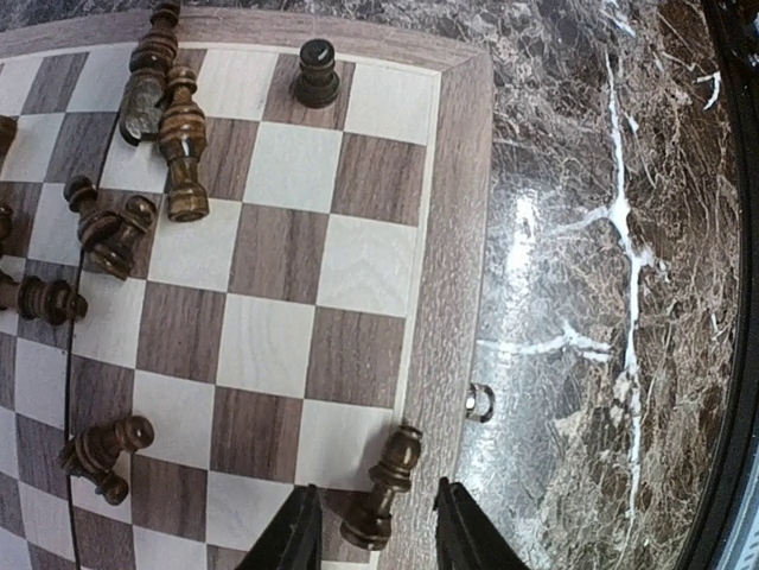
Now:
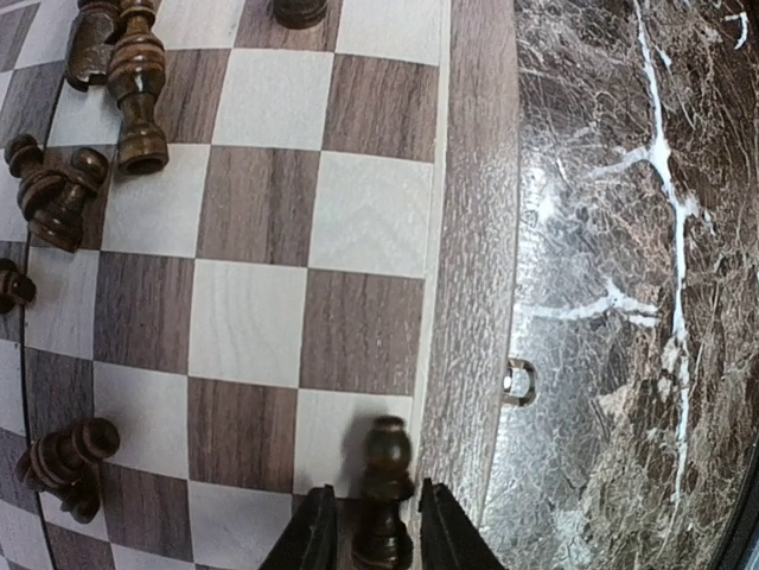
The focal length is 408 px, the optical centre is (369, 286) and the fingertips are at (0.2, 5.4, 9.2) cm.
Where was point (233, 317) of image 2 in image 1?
[255, 340]
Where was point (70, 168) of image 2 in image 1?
[124, 210]
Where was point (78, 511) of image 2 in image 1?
[111, 494]
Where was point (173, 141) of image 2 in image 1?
[211, 196]
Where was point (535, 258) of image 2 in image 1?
[499, 302]
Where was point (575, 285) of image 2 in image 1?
[535, 325]
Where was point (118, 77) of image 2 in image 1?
[169, 141]
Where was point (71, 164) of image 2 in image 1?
[126, 208]
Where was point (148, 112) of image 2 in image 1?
[193, 173]
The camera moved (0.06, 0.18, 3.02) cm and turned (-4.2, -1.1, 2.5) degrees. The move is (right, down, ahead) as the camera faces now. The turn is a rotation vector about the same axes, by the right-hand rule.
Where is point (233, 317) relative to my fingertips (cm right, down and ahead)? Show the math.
In image 1: (255, 340)
Lens distortion: small
Corrected for the turn = (255, 340) rotated by (4.2, 1.1, -2.5) degrees = (266, 314)
Disparity in x = 266 − 233 = 33 px
Pixels from centre = 266 − 369 = -103 px
Depth = (focal length × move right − pixels from centre × move ahead) / disparity = (408 × 0.06 − (-103) × 3.02) / 33 = (24.48 − (-311.06)) / 33 = 335.54 / 33 = 10.2 cm
Right of the camera = (x − centre x) × depth / focal length = (233 − 369) × 10.2 / 408 = -3.4 cm
Down from the camera = (y − centre y) × depth / focal length = (317 − 286) × 10.2 / 408 = 0.8 cm
From the fingertips = (right, down, depth) − fingertips = (-3.4, 0.8, 10.2) − (0.2, 5.4, 9.2) = (-3.6, -4.6, 1.0) cm
Between the fingers? no
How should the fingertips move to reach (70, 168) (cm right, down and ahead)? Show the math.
In image 1: (124, 210)
Lens distortion: too large to triangulate
Estimated depth ≈ 8.4 cm
Right of the camera ≈ -7.9 cm
Down from the camera ≈ -3.1 cm
From the fingertips = (right, down, depth) − fingertips = (-7.9, -3.1, 8.4) − (0.2, 5.4, 9.2) = (-8.1, -8.5, -0.8) cm
Between the fingers? no
